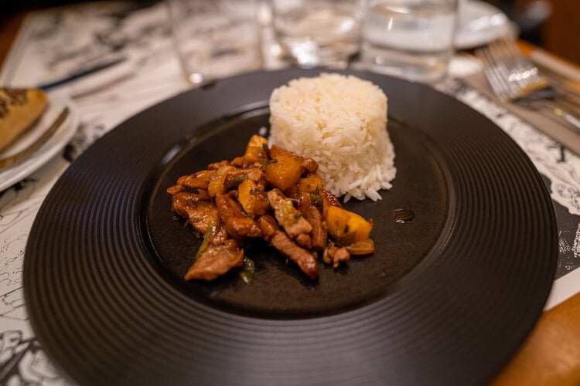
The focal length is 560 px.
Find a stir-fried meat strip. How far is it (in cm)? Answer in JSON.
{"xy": [288, 246], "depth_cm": 28.1}
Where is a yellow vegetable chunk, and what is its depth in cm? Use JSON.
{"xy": [346, 225], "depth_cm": 28.8}
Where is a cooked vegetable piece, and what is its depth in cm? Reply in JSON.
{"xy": [301, 159], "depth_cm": 31.4}
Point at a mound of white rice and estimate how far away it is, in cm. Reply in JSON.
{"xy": [337, 132], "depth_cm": 32.7}
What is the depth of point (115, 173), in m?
0.329
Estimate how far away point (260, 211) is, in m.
0.298
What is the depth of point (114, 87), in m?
0.462
